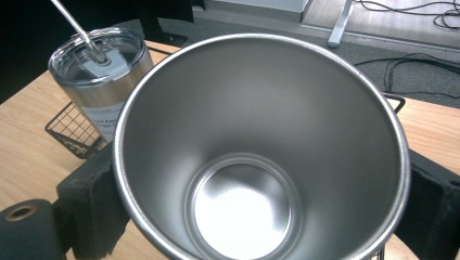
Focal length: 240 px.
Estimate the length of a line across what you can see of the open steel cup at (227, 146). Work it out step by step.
Physical size ~ 8.2 cm
Edge pixels: (113, 146), (407, 146)
Size in the image = 407 - 113 = 294 px
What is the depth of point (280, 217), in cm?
10.3
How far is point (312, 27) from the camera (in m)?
1.599
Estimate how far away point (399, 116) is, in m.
0.346
